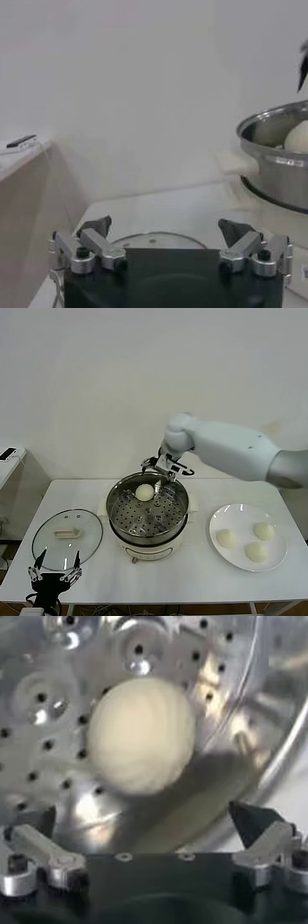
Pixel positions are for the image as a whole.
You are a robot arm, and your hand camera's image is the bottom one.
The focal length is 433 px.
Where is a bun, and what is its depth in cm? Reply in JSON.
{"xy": [142, 734], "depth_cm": 26.8}
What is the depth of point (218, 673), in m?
0.308
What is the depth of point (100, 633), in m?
0.274
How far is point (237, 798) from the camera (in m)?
0.275
